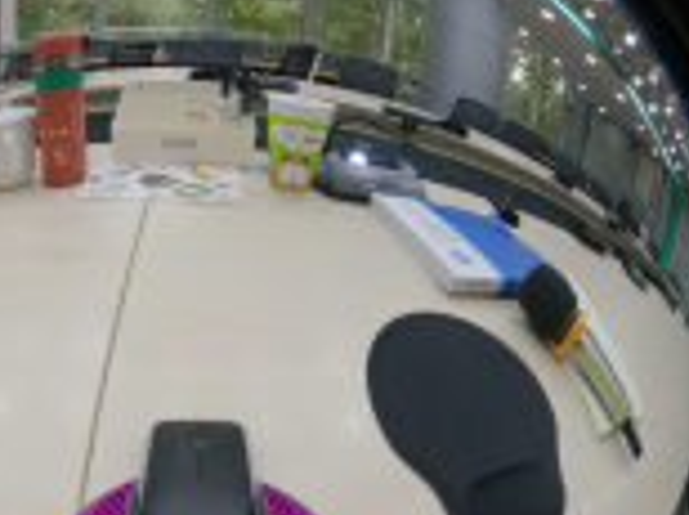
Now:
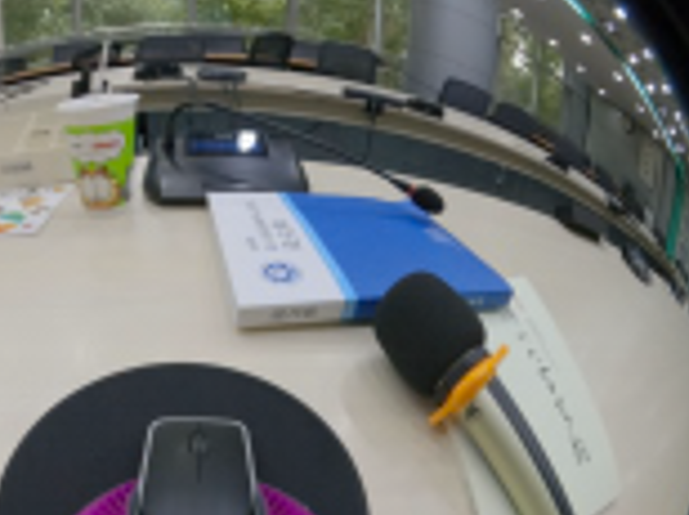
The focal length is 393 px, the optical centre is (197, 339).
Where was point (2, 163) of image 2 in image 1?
[164, 136]
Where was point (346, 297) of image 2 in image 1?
[499, 277]
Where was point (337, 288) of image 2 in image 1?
[493, 271]
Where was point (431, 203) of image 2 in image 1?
[511, 218]
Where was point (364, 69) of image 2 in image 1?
[383, 84]
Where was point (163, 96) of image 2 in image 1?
hidden
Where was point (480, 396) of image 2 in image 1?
[583, 338]
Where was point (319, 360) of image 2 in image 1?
[493, 317]
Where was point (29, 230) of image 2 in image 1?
[228, 200]
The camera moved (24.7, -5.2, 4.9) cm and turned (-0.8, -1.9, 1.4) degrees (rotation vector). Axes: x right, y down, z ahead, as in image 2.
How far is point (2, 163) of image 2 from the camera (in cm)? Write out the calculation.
Same point in image 1: (164, 136)
Lens distortion: too large to triangulate
Estimated depth ~ 48.5 cm
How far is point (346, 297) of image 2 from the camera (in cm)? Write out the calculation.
Same point in image 1: (499, 277)
Lens distortion: too large to triangulate
Estimated depth ~ 28.7 cm
